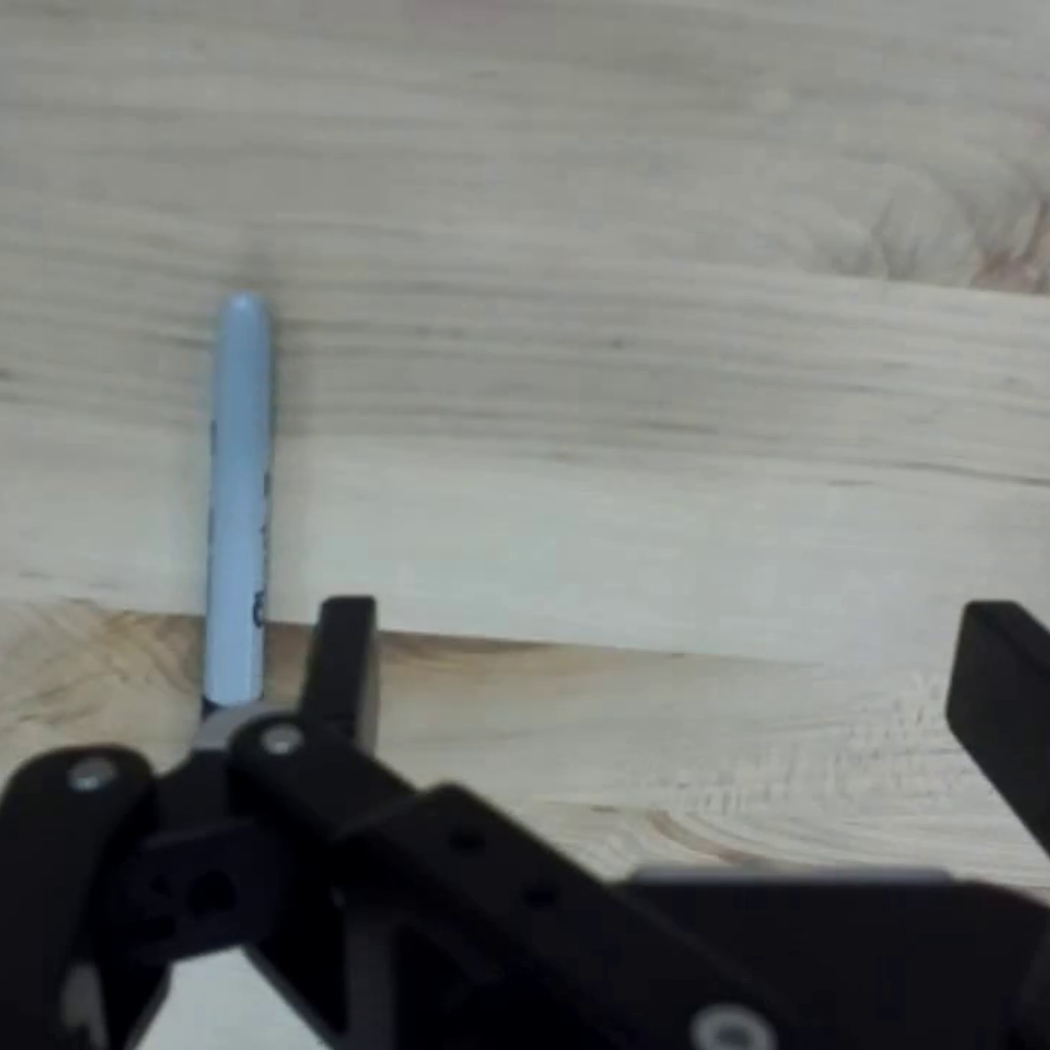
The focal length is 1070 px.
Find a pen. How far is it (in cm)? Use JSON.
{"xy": [245, 340], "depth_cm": 19.8}
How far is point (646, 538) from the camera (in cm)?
22.5
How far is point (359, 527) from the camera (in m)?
0.22
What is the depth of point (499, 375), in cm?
21.1
